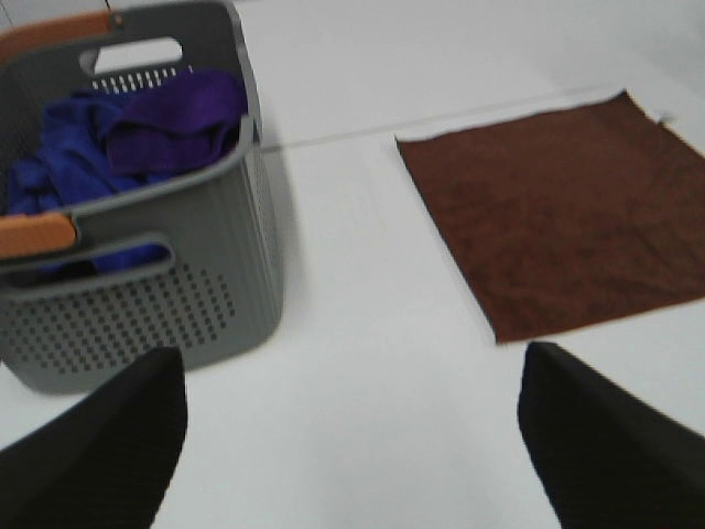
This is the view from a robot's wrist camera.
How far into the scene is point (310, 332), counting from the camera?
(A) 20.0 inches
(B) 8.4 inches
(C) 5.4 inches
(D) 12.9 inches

A

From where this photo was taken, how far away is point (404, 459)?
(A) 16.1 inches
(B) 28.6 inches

A

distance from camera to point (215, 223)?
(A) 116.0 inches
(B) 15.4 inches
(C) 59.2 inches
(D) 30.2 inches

B

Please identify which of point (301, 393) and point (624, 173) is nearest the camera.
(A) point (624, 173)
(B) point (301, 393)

B

